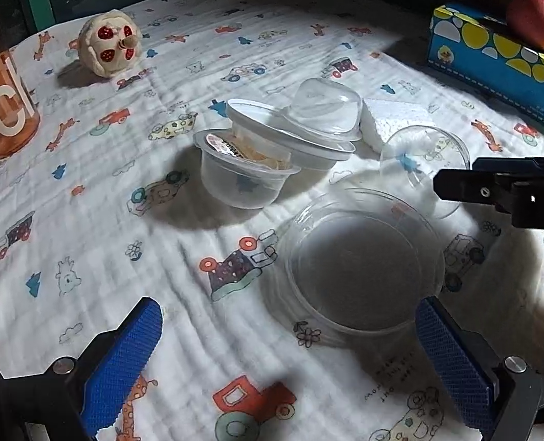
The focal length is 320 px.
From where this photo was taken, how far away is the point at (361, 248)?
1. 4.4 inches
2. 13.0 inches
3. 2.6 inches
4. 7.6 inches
4
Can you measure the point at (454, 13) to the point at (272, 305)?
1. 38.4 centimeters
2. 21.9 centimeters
1
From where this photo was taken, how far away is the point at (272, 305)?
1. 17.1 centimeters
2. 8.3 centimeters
1
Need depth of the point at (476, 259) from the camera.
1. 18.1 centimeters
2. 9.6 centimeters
1
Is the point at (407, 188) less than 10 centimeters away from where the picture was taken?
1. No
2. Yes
1
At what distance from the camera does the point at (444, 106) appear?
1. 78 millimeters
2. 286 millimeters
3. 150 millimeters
2
